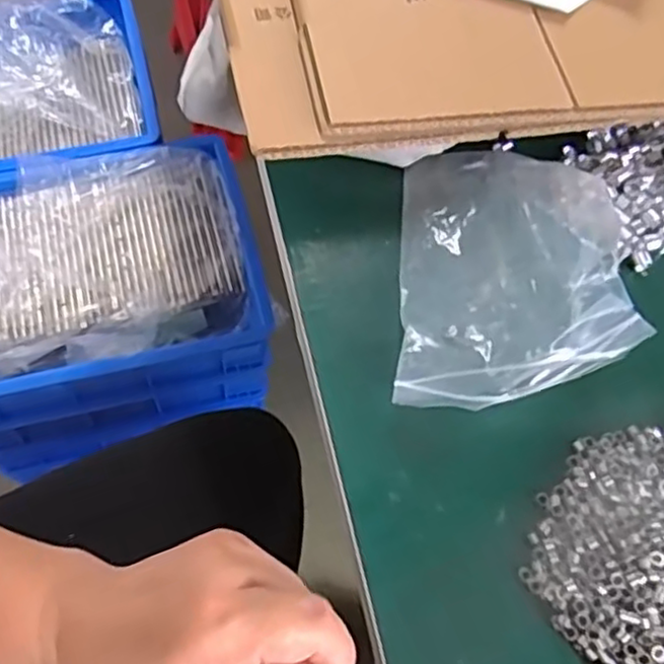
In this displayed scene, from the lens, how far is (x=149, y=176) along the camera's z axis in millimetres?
854

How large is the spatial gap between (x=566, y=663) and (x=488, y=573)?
54 mm

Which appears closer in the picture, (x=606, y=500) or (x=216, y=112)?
(x=606, y=500)

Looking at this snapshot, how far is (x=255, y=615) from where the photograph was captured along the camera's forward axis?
0.263 m

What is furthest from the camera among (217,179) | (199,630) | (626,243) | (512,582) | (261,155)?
(217,179)

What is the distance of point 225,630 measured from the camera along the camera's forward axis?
10.16 inches

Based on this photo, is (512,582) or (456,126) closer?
(512,582)

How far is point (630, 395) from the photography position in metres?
0.438

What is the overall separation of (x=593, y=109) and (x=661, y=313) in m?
0.139

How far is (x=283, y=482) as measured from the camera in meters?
0.628

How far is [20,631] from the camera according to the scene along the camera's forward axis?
0.288 m

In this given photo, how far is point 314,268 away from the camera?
460 millimetres

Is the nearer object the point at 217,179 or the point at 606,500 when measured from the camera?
the point at 606,500

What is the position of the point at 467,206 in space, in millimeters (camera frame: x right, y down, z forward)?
(88, -84, 475)

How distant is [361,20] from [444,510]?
330mm

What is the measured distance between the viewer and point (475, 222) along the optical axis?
46.8cm

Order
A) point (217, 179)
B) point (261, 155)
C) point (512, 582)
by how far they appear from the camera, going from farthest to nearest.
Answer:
point (217, 179) > point (261, 155) > point (512, 582)

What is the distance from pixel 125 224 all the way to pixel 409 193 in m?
0.463

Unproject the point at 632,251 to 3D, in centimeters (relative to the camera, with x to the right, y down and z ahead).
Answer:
(19.5, -5.4, 48.4)

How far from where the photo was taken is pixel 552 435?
0.423m

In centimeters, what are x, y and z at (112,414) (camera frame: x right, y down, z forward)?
(-29.2, 10.8, 89.4)

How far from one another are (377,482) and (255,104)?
24.5 cm

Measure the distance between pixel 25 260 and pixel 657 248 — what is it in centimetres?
67.7
